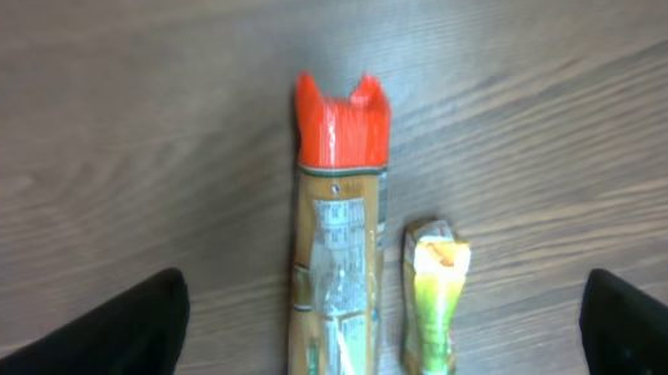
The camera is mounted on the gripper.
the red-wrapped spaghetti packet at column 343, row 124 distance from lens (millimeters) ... 288
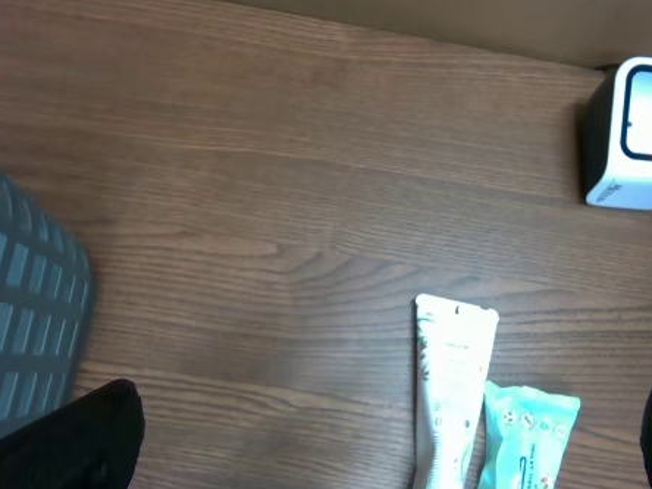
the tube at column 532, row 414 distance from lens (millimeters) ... 388
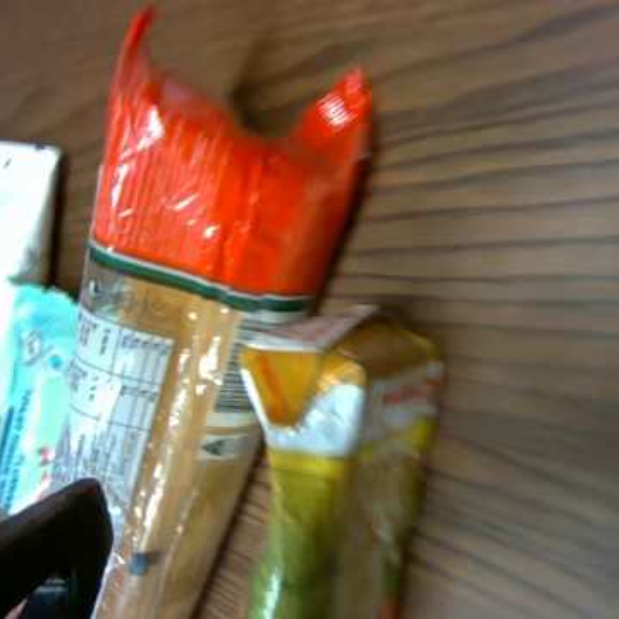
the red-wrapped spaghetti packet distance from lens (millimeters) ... 156
